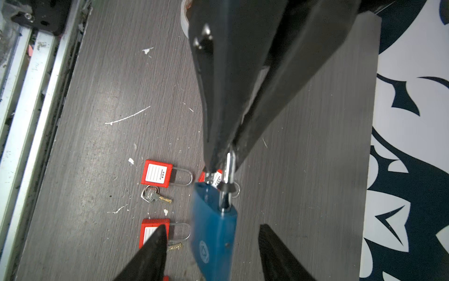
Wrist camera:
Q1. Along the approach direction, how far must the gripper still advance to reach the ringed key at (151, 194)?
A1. 15.1 cm

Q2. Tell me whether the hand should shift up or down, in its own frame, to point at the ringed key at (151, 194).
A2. down

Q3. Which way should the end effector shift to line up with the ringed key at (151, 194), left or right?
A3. left

